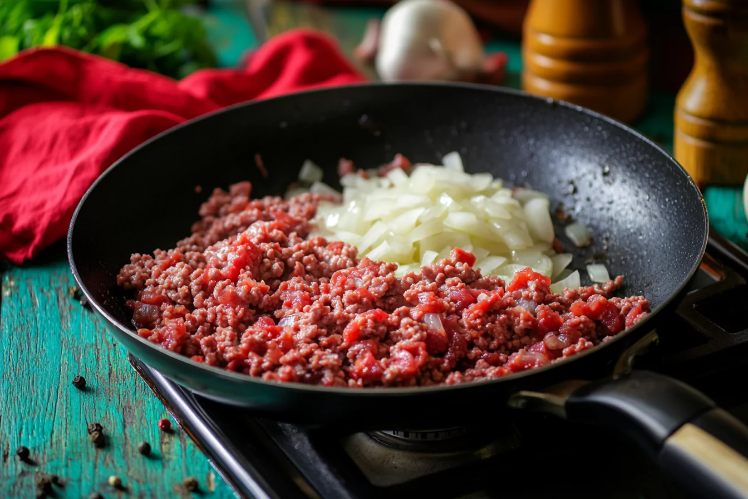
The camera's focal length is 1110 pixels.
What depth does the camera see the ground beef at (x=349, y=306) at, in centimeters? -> 47.5 centimeters
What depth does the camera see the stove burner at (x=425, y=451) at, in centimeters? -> 45.8 centimeters
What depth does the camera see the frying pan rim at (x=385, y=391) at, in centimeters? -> 40.3 centimeters
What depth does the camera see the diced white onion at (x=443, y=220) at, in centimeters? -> 54.7 centimeters
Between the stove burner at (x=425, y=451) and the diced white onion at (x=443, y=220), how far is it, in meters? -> 0.133 meters
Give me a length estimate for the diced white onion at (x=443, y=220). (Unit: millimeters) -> 146 millimeters
